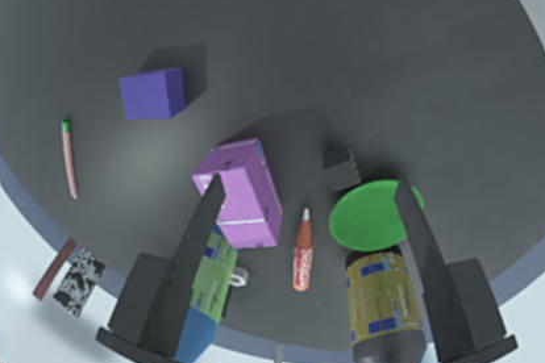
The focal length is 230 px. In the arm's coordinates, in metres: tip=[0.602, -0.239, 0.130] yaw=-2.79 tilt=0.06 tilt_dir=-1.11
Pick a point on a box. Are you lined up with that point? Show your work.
Box: at (245, 193)
Where the gripper would land: (311, 136)
Gap right in the picture ~ -0.039 m
Gap up in the picture ~ -0.020 m
Picture right, in the arm's axes = (cos(yaw), sin(yaw)) = (cos(-2.79), sin(-2.79)) = (-0.939, -0.344)
Picture up, in the arm's axes = (-sin(yaw), cos(yaw)) = (0.344, -0.939)
Move = gap right * picture right + gap up * picture up = -0.039 * (-0.939, -0.344) + (-0.020) * (0.344, -0.939) = (0.030, 0.032) m
Target = tip + move = (0.602, -0.239) + (0.030, 0.032) = (0.632, -0.207) m
Distance to move = sqrt(0.030**2 + 0.032**2) = 0.044 m
Lined up (within 0.02 m)? 0.044 >= 0.02, so no
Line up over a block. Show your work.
Block: at (340, 169)
Where the gripper would land: (311, 136)
Gap right in the picture ~ 0.020 m
Gap up in the picture ~ -0.014 m
Picture right, in the arm's axes = (cos(yaw), sin(yaw)) = (cos(-2.79), sin(-2.79)) = (-0.939, -0.344)
Picture up, in the arm's axes = (-sin(yaw), cos(yaw)) = (0.344, -0.939)
Move = gap right * picture right + gap up * picture up = 0.020 * (-0.939, -0.344) + (-0.014) * (0.344, -0.939) = (-0.024, 0.006) m
Target = tip + move = (0.602, -0.239) + (-0.024, 0.006) = (0.578, -0.233) m
Distance to move = sqrt((-0.024)**2 + 0.006**2) = 0.025 m
Lined up to begin with (within 0.02 m)? 0.025 >= 0.02, so no
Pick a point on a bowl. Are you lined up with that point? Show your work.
Bowl: at (369, 217)
Where the gripper would land: (311, 136)
Gap right in the picture ~ 0.053 m
Gap up in the picture ~ -0.074 m
Picture right, in the arm's axes = (cos(yaw), sin(yaw)) = (cos(-2.79), sin(-2.79)) = (-0.939, -0.344)
Picture up, in the arm's axes = (-sin(yaw), cos(yaw)) = (0.344, -0.939)
Move = gap right * picture right + gap up * picture up = 0.053 * (-0.939, -0.344) + (-0.074) * (0.344, -0.939) = (-0.075, 0.051) m
Target = tip + move = (0.602, -0.239) + (-0.075, 0.051) = (0.527, -0.188) m
Distance to move = sqrt((-0.075)**2 + 0.051**2) = 0.091 m
Lined up (within 0.02 m)? 0.091 >= 0.02, so no
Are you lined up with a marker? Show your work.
Marker: at (303, 254)
Where the gripper would land: (311, 136)
Gap right in the picture ~ -0.005 m
Gap up in the picture ~ -0.109 m
Picture right, in the arm's axes = (cos(yaw), sin(yaw)) = (cos(-2.79), sin(-2.79)) = (-0.939, -0.344)
Picture up, in the arm's axes = (-sin(yaw), cos(yaw)) = (0.344, -0.939)
Move = gap right * picture right + gap up * picture up = -0.005 * (-0.939, -0.344) + (-0.109) * (0.344, -0.939) = (-0.033, 0.104) m
Target = tip + move = (0.602, -0.239) + (-0.033, 0.104) = (0.569, -0.135) m
Distance to move = sqrt((-0.033)**2 + 0.104**2) = 0.109 m
Lined up (within 0.02 m)? 0.109 >= 0.02, so no
